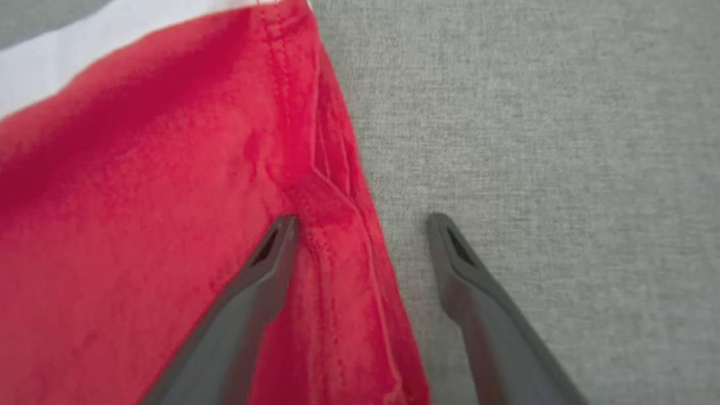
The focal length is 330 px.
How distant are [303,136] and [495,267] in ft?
0.223

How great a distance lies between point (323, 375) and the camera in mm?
86

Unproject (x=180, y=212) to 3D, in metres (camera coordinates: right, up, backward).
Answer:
(-0.057, -0.003, -0.101)

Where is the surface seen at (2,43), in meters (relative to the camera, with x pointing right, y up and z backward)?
(-0.146, 0.065, -0.117)

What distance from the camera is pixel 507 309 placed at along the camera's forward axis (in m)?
0.071

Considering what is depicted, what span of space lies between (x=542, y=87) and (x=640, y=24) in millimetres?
47

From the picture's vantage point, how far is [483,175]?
0.098m

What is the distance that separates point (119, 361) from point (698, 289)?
166 millimetres

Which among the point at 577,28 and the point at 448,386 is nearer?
the point at 448,386

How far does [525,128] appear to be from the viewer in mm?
101

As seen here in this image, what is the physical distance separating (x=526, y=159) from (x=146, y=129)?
0.123 metres

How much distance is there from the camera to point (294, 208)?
0.100 meters

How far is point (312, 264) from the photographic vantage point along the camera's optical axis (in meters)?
0.094

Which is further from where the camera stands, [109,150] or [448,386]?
[109,150]

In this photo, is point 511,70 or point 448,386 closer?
point 448,386

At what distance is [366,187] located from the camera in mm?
97

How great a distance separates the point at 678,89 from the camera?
0.339ft

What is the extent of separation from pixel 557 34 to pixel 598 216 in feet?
0.205

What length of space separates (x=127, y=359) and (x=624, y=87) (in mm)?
175

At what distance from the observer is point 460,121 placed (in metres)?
0.102

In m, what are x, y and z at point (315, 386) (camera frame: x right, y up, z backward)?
(-0.012, -0.049, -0.086)
